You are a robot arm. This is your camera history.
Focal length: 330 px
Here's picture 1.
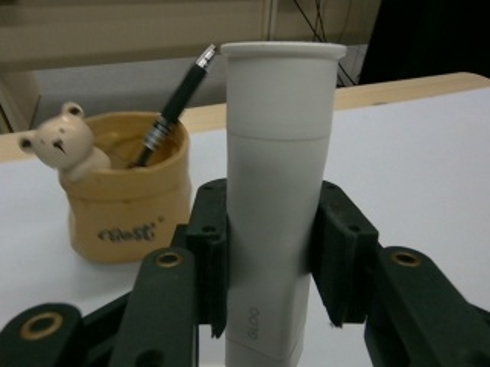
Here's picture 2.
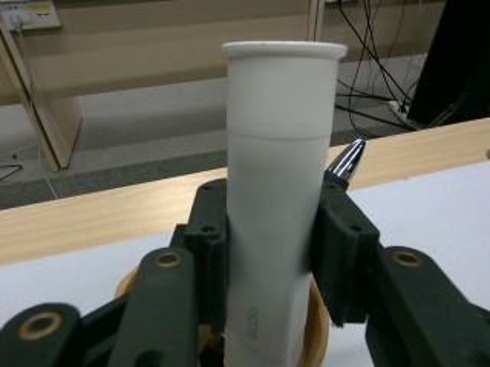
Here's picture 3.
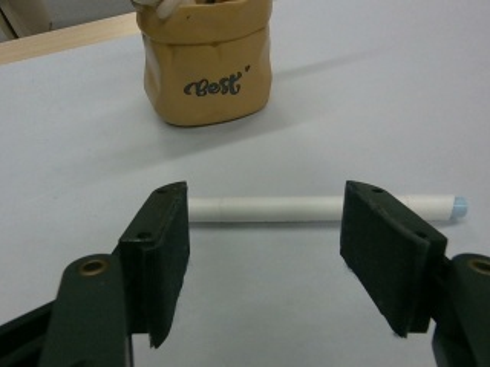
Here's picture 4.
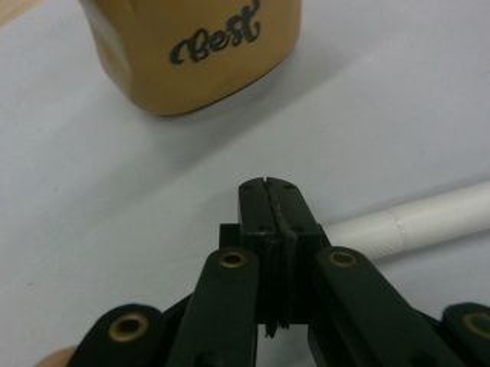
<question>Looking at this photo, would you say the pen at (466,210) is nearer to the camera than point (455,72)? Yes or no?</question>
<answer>Yes</answer>
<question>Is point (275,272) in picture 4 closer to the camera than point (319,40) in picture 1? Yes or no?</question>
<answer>Yes</answer>
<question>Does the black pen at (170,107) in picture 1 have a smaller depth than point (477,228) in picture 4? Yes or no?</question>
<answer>No</answer>
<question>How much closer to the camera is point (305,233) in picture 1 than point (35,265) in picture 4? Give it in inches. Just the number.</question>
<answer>1.4</answer>
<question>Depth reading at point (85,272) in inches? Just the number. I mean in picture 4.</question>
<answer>4.5</answer>
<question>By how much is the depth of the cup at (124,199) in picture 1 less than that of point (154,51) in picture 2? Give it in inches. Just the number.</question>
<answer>44.7</answer>
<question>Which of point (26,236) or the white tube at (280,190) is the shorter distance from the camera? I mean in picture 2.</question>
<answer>white tube at (280,190)</answer>
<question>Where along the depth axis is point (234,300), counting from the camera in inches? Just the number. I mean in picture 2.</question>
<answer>3.6</answer>
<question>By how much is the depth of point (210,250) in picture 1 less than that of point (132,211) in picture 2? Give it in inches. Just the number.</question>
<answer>9.0</answer>
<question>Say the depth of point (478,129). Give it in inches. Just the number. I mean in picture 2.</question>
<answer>16.1</answer>
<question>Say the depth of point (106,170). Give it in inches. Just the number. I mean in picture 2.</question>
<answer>58.3</answer>
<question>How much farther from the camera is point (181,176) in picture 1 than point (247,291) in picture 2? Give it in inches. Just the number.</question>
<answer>4.1</answer>
